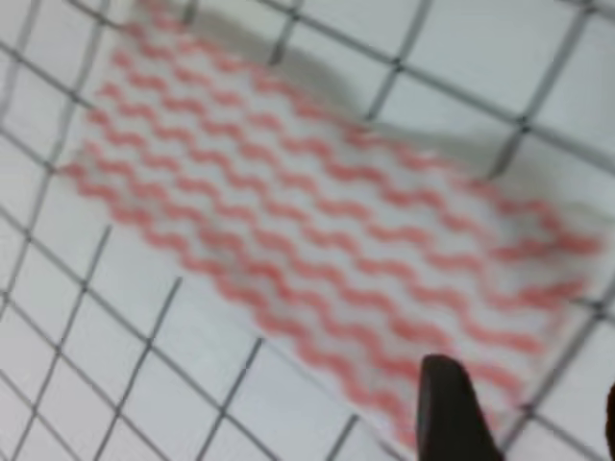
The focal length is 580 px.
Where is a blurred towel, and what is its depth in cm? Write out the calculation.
Position in the image: (307, 212)
Endpoints: (264, 331), (367, 132)
Span in pixels = √((367 − 264)² + (331 − 132)²) = 224 px
True span ≈ 8.8 cm
Depth = focal length × true span / span in pixels = 580 × 8.8 / 224 = 22.8 cm
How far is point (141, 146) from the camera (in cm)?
26.3
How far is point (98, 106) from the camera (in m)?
0.28
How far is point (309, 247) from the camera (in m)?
0.22
